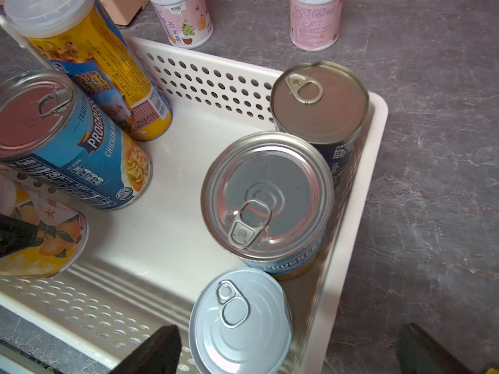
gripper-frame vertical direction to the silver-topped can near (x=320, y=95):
Up
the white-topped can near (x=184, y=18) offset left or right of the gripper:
14.7 cm left
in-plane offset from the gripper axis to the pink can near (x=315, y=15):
3.8 cm right, 15.9 cm up
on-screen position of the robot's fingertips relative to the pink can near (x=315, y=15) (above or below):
Below
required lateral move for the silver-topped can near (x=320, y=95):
Right
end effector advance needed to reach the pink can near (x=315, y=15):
32.0 cm
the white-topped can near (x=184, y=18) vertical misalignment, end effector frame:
16.2 cm up
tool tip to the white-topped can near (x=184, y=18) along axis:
35.1 cm
